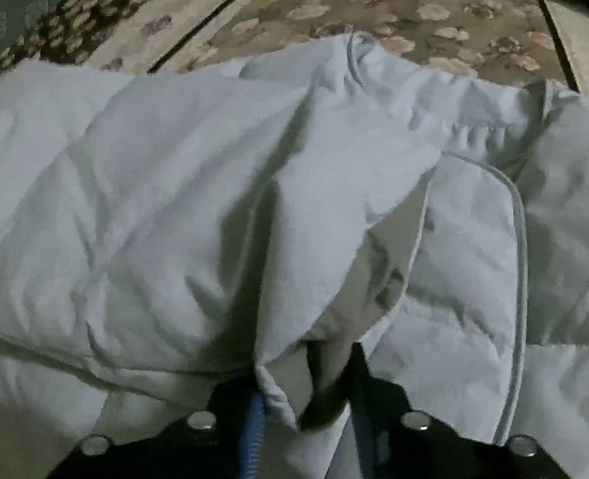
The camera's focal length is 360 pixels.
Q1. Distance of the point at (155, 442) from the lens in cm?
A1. About 6.6 centimetres.

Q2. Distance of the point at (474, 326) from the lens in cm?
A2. About 13.1 centimetres.

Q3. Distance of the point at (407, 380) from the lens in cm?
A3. About 12.4 centimetres.

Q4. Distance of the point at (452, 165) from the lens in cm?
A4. About 17.9 centimetres.

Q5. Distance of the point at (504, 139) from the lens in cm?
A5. About 18.9 centimetres.

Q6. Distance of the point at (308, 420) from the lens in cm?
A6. About 11.2 centimetres.

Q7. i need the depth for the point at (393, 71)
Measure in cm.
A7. About 22.6 centimetres.

